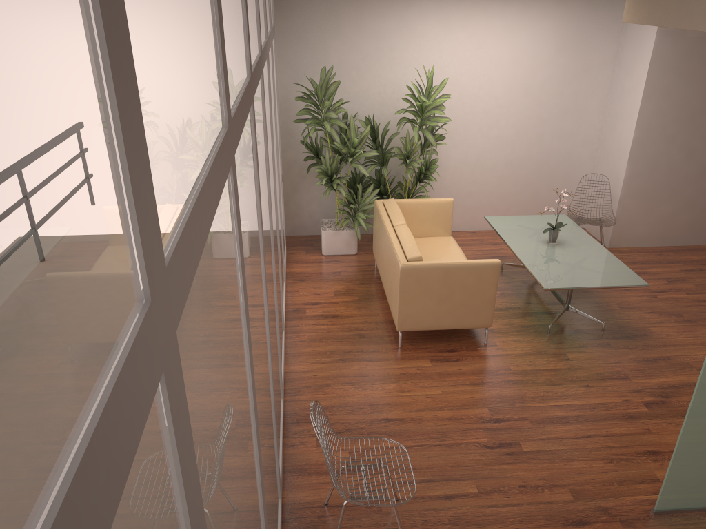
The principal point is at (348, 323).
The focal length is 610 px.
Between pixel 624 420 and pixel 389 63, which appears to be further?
pixel 389 63

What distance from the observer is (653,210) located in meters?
7.30

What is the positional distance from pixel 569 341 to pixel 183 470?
203 inches

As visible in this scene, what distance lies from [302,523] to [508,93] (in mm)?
5720

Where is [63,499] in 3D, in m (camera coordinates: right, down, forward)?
(-0.21, 0.13, 0.44)

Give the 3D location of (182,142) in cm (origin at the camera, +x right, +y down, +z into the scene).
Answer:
(-27, -30, 99)

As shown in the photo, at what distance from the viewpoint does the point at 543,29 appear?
6888mm

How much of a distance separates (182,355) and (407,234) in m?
4.77

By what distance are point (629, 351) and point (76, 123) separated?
557 cm

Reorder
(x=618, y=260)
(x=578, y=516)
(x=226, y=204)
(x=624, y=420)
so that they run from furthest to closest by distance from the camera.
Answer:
(x=618, y=260)
(x=624, y=420)
(x=578, y=516)
(x=226, y=204)

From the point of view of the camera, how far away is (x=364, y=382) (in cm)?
494

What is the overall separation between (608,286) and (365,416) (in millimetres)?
2439

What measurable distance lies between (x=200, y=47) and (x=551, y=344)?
4.80 meters

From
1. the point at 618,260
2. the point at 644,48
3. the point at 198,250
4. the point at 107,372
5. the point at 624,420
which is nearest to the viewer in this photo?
the point at 107,372

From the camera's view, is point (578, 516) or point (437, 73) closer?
point (578, 516)

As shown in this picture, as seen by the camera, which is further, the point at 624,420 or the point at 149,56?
the point at 624,420

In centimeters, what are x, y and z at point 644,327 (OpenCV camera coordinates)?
(279, 4, 575)

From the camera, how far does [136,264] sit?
69 cm

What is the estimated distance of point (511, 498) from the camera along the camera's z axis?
12.5 feet

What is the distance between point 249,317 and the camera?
200cm

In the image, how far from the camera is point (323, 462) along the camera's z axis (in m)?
4.11

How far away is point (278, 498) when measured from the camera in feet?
11.7

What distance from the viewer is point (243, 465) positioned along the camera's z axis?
5.60 feet
